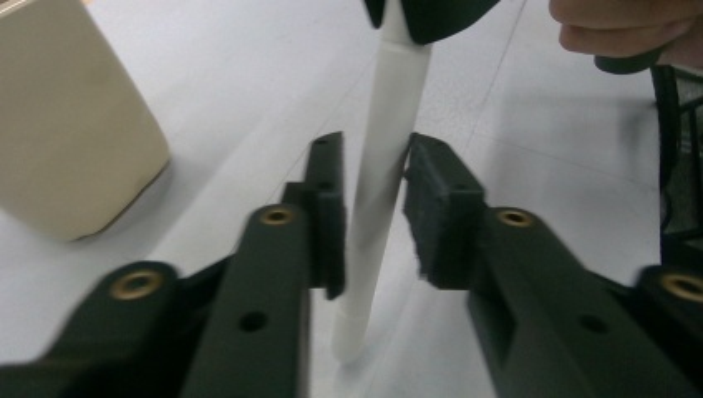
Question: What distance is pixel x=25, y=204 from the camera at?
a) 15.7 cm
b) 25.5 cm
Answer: a) 15.7 cm

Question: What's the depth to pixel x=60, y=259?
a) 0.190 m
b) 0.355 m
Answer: a) 0.190 m

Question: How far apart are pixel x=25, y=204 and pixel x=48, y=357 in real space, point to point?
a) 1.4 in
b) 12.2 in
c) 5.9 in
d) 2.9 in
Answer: c) 5.9 in

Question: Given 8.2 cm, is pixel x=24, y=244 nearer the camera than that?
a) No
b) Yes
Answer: a) No

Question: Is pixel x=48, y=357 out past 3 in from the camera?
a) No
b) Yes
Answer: a) No

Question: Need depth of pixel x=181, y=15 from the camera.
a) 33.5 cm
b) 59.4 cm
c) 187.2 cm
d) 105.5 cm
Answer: a) 33.5 cm

